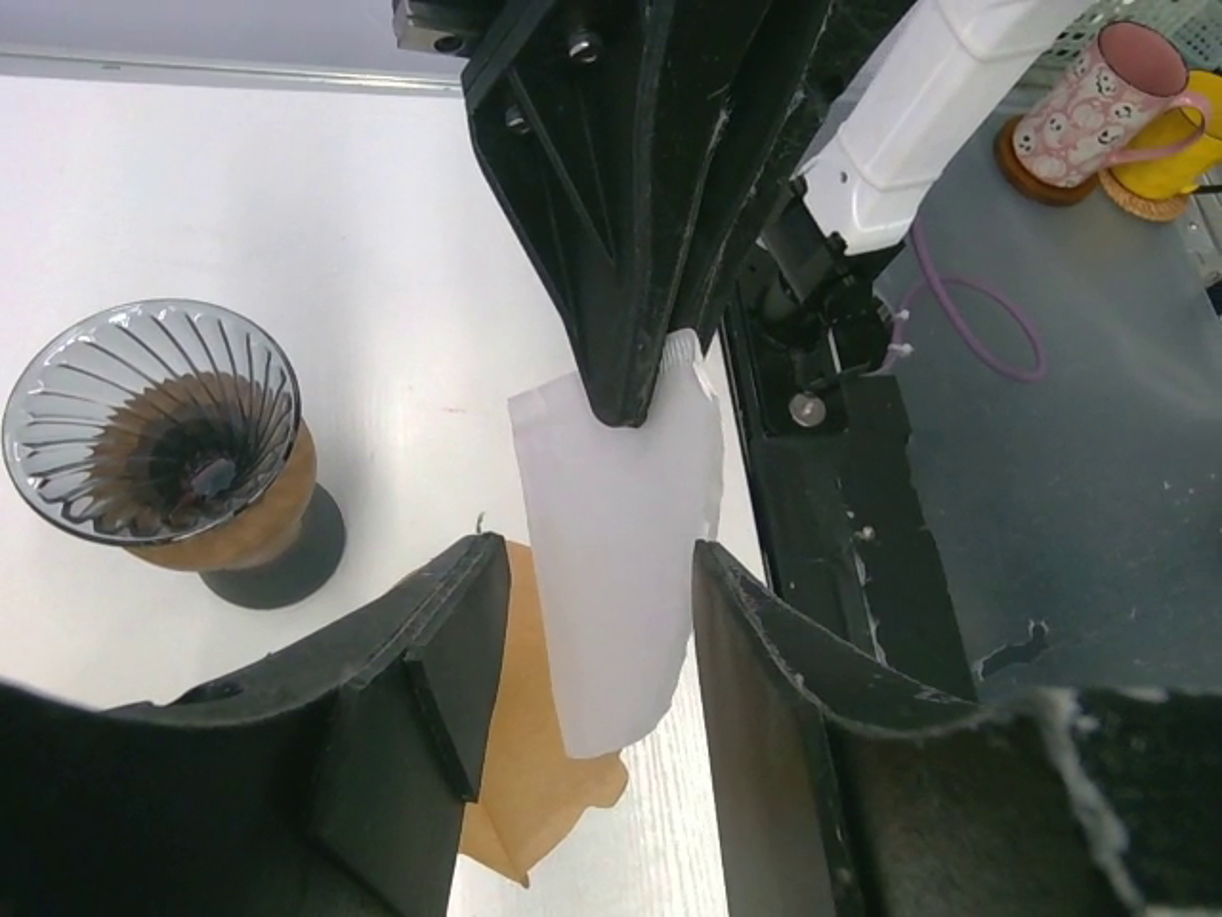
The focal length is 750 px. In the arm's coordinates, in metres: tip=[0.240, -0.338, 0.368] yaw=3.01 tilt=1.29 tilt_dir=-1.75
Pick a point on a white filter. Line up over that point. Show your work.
White filter: pixel (621, 501)
Where the gripper would land: (564, 608)
Error right in the image ≈ 0.010 m
Error up in the image ≈ 0.019 m
Image right, in the arm's axes = (cos(yaw), sin(yaw)) = (cos(3.01), sin(3.01)) = (-0.991, 0.131)
Image up, in the arm's axes = (-sin(yaw), cos(yaw)) = (-0.131, -0.991)
Move = error right × image right + error up × image up = 0.010 × (-0.991, 0.131) + 0.019 × (-0.131, -0.991) = (-0.012, -0.018) m
Target = tip + move = (0.240, -0.338) + (-0.012, -0.018) = (0.228, -0.356) m
Length of the move = √((-0.012)² + (-0.018)²) = 0.022 m
Lined up already (within 0.02 m)? 0.022 ≥ 0.02, so no
